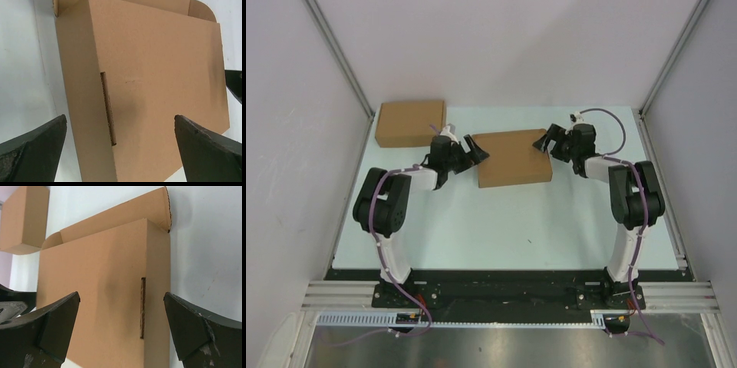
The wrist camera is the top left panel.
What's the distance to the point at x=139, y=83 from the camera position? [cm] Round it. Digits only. 18
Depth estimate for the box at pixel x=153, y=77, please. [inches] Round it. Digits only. 8
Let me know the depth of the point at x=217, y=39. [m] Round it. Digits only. 0.31
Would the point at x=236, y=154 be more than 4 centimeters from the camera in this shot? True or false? True
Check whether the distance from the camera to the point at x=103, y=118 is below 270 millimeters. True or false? True
